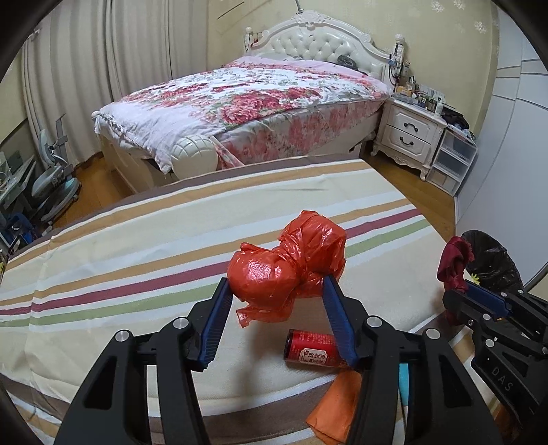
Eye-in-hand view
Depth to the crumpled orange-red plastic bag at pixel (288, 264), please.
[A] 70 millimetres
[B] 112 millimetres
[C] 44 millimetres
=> [B]
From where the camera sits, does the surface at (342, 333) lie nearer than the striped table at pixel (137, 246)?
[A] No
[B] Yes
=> [B]
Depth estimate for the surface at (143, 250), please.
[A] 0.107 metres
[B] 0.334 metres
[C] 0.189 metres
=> [C]
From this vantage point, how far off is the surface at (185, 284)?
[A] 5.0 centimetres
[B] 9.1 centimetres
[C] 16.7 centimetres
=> [C]
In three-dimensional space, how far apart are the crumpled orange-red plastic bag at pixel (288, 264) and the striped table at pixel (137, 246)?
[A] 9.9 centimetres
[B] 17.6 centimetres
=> [B]
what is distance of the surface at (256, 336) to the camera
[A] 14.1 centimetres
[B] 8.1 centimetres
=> [A]
